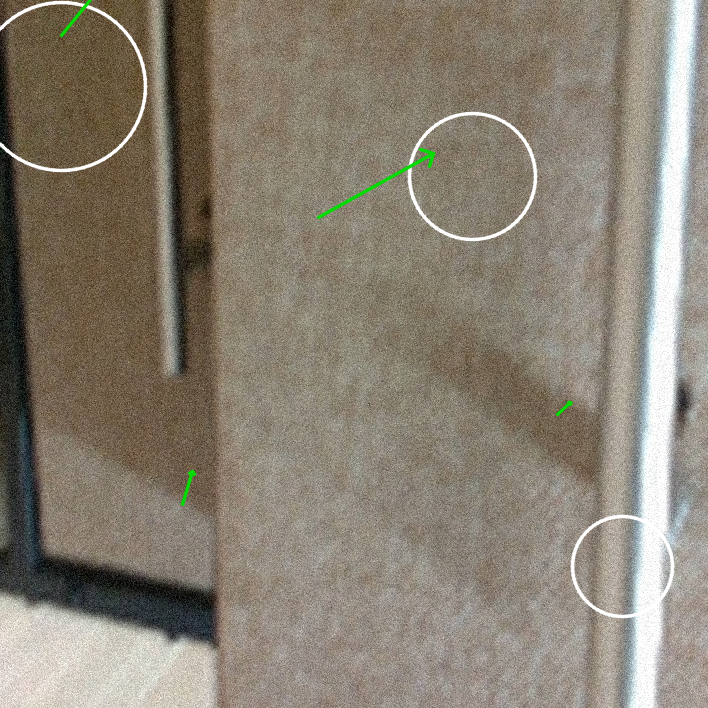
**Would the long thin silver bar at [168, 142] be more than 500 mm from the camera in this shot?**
No

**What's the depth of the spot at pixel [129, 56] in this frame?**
Around 375 mm

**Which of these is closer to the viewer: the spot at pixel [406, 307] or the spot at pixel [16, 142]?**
The spot at pixel [406, 307]

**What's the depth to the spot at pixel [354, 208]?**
Around 175 mm

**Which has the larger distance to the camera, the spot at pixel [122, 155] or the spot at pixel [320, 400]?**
The spot at pixel [122, 155]

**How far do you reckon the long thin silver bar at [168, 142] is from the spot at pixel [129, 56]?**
Around 40 mm

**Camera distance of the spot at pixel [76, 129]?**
Around 390 mm

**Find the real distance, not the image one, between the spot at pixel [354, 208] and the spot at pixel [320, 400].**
Around 33 mm

